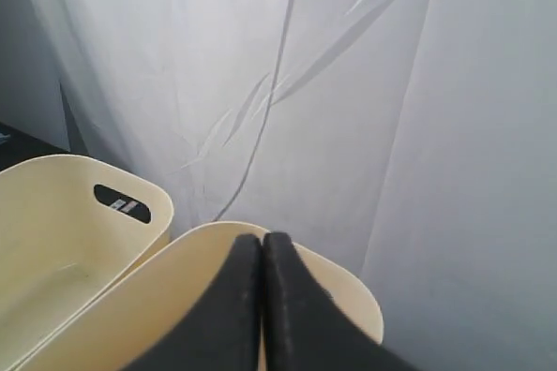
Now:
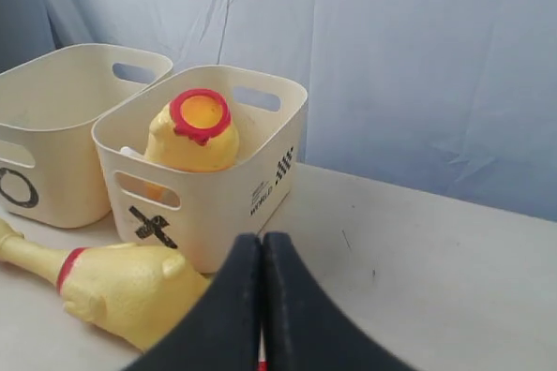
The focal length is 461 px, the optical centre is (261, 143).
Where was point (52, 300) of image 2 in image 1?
out of view
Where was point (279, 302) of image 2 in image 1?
on the gripper
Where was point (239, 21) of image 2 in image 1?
[282, 129]
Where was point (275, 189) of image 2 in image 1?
out of view
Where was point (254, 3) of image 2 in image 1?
[307, 111]
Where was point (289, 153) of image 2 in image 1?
out of view
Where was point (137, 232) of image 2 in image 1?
out of view
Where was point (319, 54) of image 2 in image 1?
[394, 196]
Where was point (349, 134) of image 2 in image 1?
[424, 307]
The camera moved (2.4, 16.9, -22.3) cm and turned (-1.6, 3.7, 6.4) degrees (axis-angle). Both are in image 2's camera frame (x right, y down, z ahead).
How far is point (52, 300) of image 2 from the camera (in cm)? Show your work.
In image 1: out of view, so can't triangulate
Depth ≈ 46.4 cm
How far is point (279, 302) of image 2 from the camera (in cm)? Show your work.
In image 1: it moves with the camera, so can't triangulate
Depth ≈ 8.3 cm
